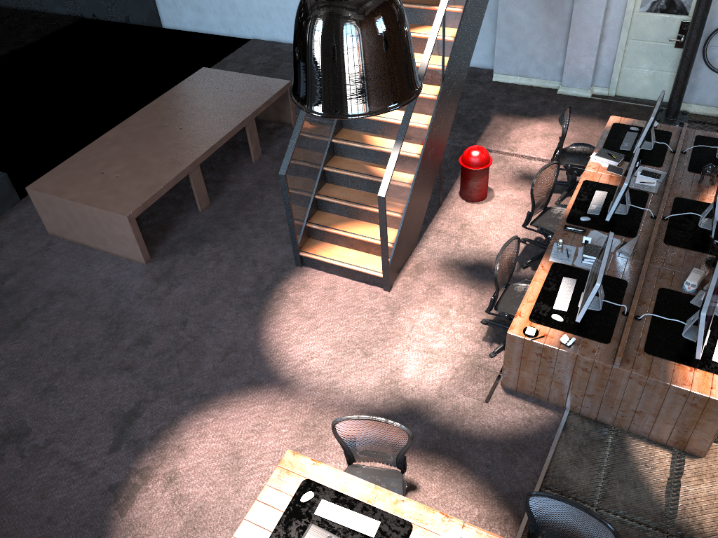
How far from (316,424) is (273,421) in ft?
1.34

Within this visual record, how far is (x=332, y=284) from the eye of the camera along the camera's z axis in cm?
701

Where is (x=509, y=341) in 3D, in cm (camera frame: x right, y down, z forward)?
(130, 63, 538)

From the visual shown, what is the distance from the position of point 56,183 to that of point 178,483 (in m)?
4.32

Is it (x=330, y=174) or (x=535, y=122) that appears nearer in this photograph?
(x=330, y=174)

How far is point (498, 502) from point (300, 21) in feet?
13.9

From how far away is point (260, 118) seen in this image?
33.1 feet

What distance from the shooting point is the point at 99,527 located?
5.05m

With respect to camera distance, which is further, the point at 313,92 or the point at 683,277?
the point at 683,277

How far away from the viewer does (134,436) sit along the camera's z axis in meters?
5.69

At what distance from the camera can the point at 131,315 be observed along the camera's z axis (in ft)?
22.5

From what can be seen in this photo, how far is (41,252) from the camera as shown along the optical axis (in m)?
7.84

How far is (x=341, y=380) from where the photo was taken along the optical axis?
19.6 feet

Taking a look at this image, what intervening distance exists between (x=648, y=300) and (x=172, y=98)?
23.2ft

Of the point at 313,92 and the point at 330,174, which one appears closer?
the point at 313,92

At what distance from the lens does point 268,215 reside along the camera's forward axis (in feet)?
26.6

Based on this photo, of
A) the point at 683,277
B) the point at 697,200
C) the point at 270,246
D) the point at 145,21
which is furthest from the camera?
the point at 145,21

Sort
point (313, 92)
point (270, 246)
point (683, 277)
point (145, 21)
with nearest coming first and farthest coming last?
point (313, 92)
point (683, 277)
point (270, 246)
point (145, 21)

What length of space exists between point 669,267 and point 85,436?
18.4ft

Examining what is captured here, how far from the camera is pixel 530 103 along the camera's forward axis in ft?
32.2

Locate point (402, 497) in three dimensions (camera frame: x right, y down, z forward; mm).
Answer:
(302, 1573, 4285)

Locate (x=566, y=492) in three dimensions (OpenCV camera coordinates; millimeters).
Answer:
(1669, 1793, 4993)

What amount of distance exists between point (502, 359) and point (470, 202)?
2.61 m
